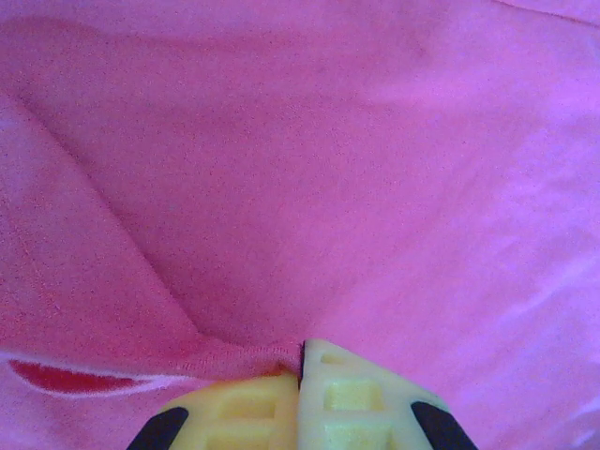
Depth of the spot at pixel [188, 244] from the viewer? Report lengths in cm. 11.7 cm
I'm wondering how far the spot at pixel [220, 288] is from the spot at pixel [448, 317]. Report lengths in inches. 4.2 in
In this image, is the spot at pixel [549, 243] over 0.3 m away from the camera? no
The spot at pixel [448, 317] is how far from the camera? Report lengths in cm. 16.7 cm
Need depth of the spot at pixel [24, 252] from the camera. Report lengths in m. 0.104 m
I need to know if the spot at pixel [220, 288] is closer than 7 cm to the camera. no
